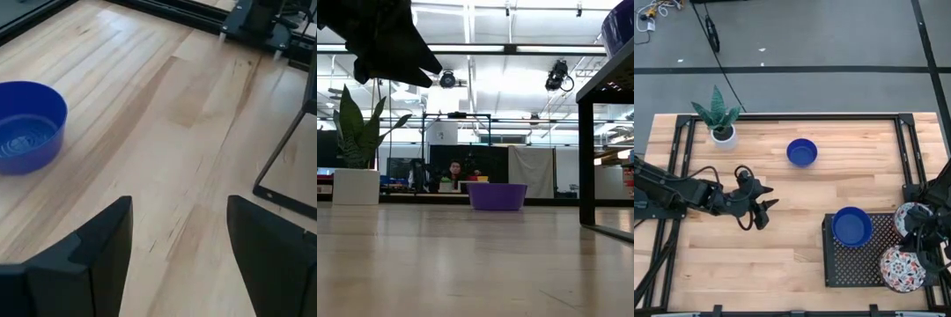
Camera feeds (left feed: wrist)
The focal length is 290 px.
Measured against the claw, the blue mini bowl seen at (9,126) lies left.
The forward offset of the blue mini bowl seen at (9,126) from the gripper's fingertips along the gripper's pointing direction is 248 mm.
